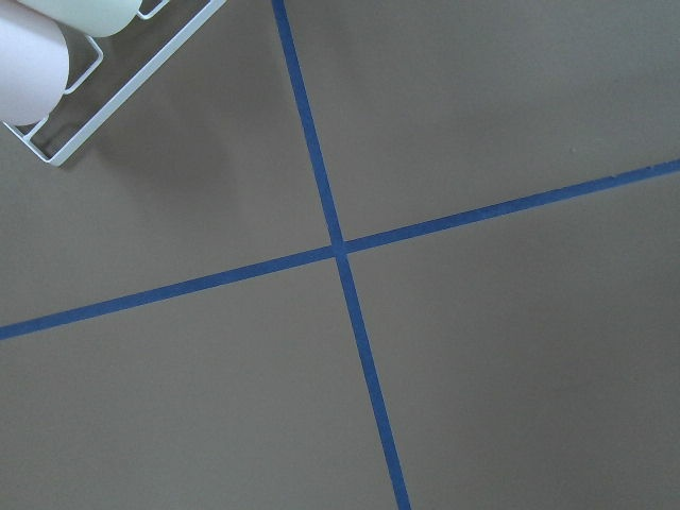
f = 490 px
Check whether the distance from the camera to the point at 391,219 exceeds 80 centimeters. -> nope
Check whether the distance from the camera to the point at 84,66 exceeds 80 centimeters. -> nope
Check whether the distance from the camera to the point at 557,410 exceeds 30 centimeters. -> yep
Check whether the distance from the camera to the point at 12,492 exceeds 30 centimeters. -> yep
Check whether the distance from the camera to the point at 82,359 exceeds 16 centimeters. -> yep
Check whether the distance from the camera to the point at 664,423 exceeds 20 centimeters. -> yep
